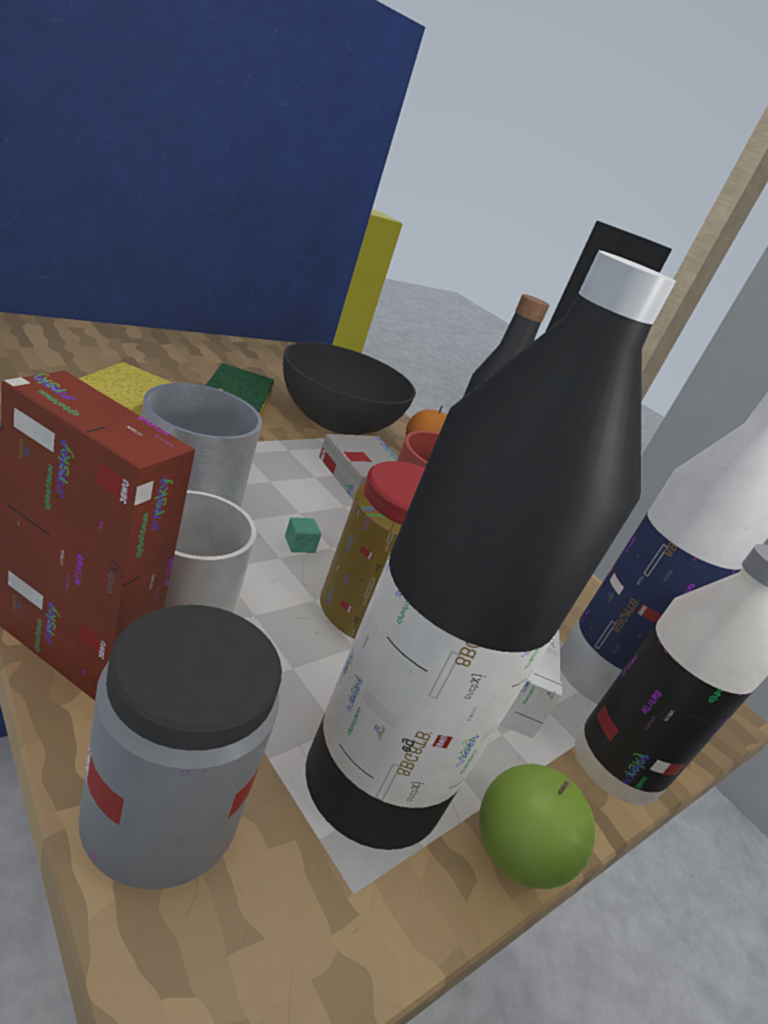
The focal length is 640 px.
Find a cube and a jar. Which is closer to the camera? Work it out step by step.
Cube: pixel (303, 535), depth ≈ 54.2 cm
Jar: pixel (176, 743), depth ≈ 24.4 cm
Depths: 24.4 < 54.2
Closer: jar
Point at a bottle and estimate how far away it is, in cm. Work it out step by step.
Position in the image: (488, 562)
Edges: (413, 498), (576, 599)
Size in the image = √((576 - 413)² + (599 - 498)²) = 192 px
Actual size ≈ 8.2 cm
Distance from the camera = focal length × actual size / size in the image = 640 × 8.2 / 192 = 27.3 cm
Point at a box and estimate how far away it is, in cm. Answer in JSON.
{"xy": [83, 520], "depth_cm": 31.9}
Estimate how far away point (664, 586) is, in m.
0.457
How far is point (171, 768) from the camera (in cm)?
24.7
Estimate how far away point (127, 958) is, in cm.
27.3
